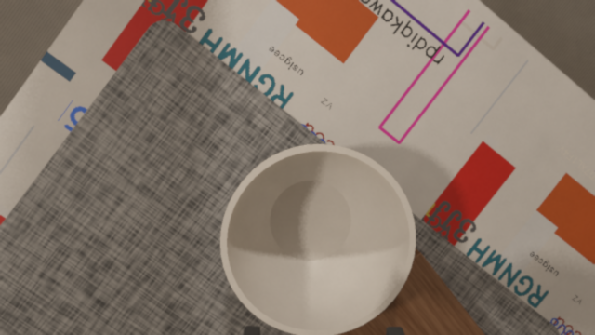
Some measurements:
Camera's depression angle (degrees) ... 83 degrees
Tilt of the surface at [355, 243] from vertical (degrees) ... 46 degrees
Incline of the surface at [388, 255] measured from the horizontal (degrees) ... 74 degrees
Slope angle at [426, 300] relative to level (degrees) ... 0 degrees
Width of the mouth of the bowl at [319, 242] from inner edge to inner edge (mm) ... 101 mm
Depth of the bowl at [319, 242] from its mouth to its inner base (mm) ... 51 mm
